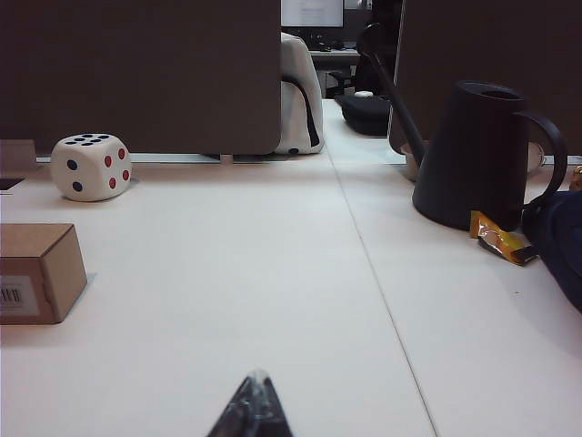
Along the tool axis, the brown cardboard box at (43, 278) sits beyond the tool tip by 20.0 cm.
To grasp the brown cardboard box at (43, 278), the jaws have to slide left.
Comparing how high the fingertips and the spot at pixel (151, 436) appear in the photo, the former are higher.
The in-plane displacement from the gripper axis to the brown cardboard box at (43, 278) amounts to 20.4 cm to the left and 14.0 cm down.
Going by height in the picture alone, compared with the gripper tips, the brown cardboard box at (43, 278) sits higher.
